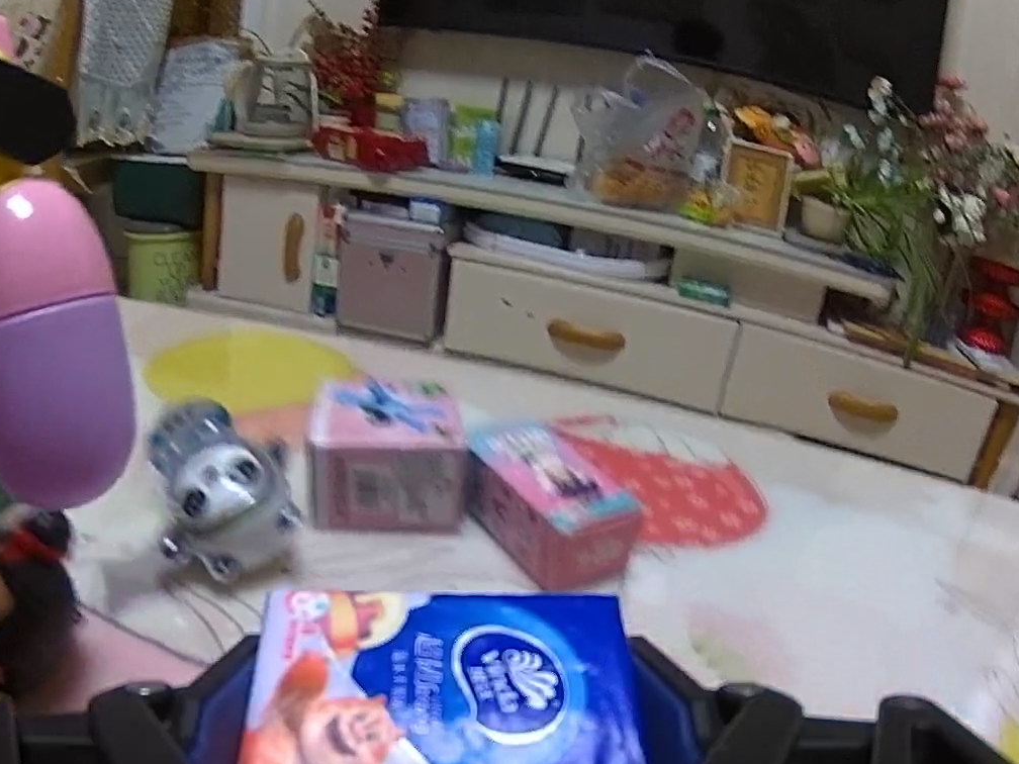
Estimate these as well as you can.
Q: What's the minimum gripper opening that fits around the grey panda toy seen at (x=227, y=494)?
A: A gripper closing on the grey panda toy seen at (x=227, y=494) needs an opening of about 5.1 centimeters.
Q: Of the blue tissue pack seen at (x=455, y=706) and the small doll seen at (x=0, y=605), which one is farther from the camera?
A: For the small doll seen at (x=0, y=605) versus the blue tissue pack seen at (x=455, y=706), the deeper object is the small doll.
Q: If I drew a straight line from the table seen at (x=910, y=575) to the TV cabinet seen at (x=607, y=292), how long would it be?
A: The table seen at (x=910, y=575) and the TV cabinet seen at (x=607, y=292) sit about 98.2 centimeters from each other.
